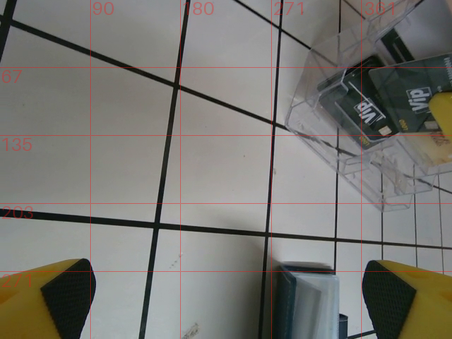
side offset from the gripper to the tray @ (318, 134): 9.5 centimeters to the right.
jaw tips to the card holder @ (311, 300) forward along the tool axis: 9.5 centimeters.
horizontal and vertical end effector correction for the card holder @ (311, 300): 7.2 centimeters to the right / 13.2 centimeters down.
